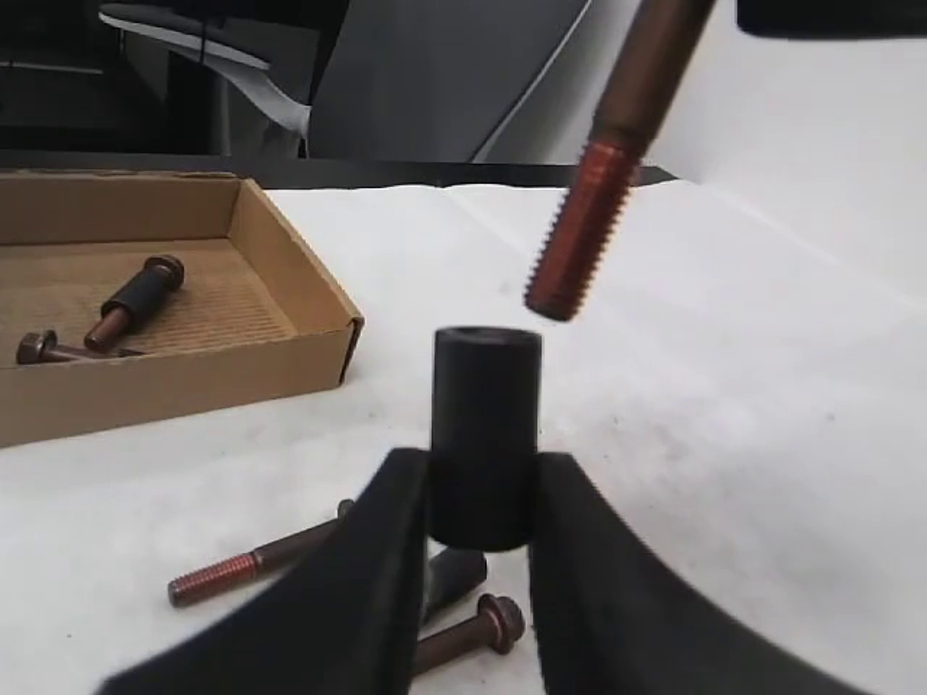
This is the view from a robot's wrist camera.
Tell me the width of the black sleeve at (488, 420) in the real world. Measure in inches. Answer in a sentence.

In reality, the black sleeve at (488, 420) is 0.7 in wide.

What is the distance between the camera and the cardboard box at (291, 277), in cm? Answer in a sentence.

The cardboard box at (291, 277) sits 38.2 cm from the camera.

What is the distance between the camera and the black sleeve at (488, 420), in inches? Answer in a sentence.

The distance from the camera to the black sleeve at (488, 420) is 4.4 in.

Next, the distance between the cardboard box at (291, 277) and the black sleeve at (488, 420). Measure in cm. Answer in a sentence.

The estimated distance from the black sleeve at (488, 420) to the cardboard box at (291, 277) is 29.0 cm.

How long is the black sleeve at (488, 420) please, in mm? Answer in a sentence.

End to end, the black sleeve at (488, 420) spans about 35 mm.

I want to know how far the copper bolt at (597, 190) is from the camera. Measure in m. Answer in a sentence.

From the viewpoint of this photo, the copper bolt at (597, 190) is 0.099 m away.

